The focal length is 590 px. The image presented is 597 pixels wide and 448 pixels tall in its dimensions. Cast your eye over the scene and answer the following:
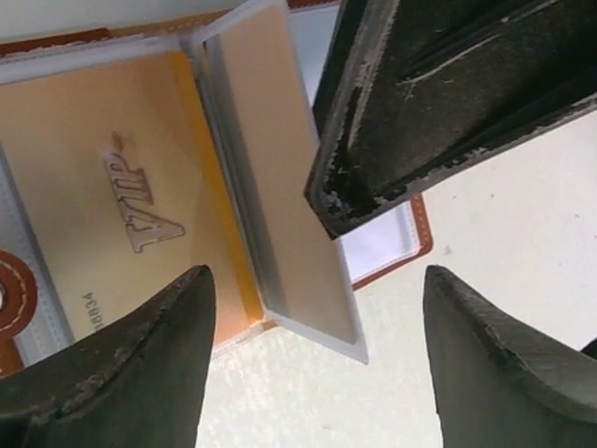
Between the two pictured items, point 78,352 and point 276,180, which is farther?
point 276,180

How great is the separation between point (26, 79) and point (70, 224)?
0.124 ft

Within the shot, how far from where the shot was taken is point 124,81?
0.160m

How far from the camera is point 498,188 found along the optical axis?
26.4 cm

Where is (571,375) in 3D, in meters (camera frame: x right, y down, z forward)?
(0.037, 0.020, 0.078)

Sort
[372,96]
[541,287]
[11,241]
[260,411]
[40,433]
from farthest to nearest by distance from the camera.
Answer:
[541,287] → [260,411] → [11,241] → [372,96] → [40,433]

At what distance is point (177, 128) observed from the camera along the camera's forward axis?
6.64 inches

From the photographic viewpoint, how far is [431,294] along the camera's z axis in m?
0.131

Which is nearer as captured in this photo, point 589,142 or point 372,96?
point 372,96

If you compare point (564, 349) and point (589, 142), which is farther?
point (589, 142)

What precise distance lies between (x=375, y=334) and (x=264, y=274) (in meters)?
0.068

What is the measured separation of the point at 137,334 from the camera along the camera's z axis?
0.100 meters

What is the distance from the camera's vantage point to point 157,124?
6.51 inches

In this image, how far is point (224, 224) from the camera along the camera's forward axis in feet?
0.587

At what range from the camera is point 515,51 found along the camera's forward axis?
12.3cm

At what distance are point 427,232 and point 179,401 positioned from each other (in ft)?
0.496

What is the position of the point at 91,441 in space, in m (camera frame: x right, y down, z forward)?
(-0.024, 0.025, 0.069)

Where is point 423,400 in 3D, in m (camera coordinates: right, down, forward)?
(0.052, 0.073, 0.245)

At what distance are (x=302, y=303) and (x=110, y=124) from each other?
71 millimetres

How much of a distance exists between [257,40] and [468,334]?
0.298 ft

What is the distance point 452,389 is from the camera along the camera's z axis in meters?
0.109

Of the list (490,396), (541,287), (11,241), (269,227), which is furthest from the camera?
(541,287)

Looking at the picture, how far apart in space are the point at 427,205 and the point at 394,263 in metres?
0.030
